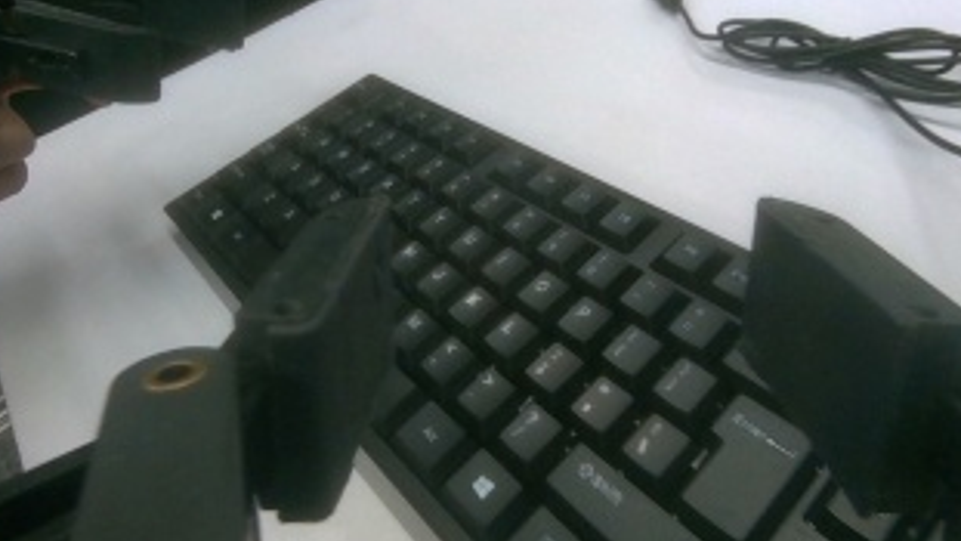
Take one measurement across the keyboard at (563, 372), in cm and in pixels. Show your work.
True size ~ 12.7 cm
Opposite edges: (409, 503), (721, 239)
Size in pixels = sqrt((721 - 409)**2 + (503 - 239)**2) = 409 px
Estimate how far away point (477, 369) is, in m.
0.21
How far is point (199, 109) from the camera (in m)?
0.42
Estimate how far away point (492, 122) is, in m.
0.35
